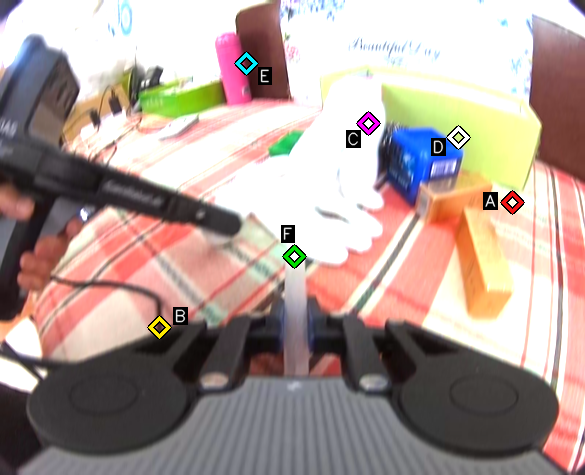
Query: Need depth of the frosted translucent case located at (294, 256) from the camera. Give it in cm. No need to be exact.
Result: Around 15 cm.
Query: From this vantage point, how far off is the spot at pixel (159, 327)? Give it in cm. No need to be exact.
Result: Around 17 cm.
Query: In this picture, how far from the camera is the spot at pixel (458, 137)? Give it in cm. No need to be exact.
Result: Around 25 cm.
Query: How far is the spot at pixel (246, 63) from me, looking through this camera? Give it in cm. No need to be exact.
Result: Around 58 cm.
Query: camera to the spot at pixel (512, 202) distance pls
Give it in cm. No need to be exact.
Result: Around 22 cm.
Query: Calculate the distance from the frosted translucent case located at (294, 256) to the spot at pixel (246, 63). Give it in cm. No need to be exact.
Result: Around 63 cm.
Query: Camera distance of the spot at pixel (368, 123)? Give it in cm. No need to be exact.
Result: Around 23 cm.
